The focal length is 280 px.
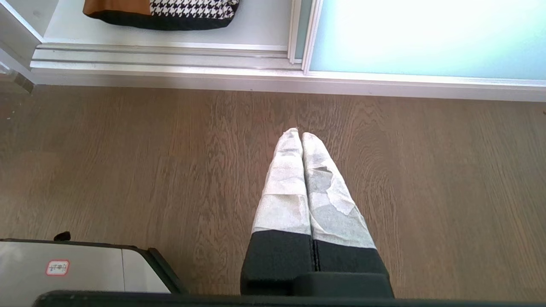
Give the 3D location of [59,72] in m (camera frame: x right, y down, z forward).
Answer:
(-0.629, -0.238, 0.790)

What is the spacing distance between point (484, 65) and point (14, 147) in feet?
4.322

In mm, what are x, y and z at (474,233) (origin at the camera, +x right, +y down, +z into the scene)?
(536, 215, 733)

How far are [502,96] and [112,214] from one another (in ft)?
3.888

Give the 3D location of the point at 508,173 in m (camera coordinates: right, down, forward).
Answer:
(0.678, 0.057, 0.791)

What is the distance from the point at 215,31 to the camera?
2.720 ft

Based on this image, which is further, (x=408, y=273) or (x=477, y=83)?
(x=477, y=83)

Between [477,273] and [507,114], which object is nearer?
[477,273]

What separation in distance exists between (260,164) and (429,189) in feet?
1.560

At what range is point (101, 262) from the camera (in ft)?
1.413

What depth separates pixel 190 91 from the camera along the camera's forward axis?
0.844 m

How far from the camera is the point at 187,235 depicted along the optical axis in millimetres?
693

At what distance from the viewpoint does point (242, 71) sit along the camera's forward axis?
79.2 cm

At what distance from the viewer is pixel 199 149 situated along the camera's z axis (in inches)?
30.59

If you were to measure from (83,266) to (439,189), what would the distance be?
83.8cm

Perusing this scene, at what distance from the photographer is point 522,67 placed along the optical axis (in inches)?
29.76

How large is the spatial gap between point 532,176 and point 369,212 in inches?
20.03

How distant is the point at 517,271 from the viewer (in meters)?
0.710

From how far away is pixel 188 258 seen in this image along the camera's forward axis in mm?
674

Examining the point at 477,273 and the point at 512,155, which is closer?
the point at 477,273

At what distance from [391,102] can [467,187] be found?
1.063 ft
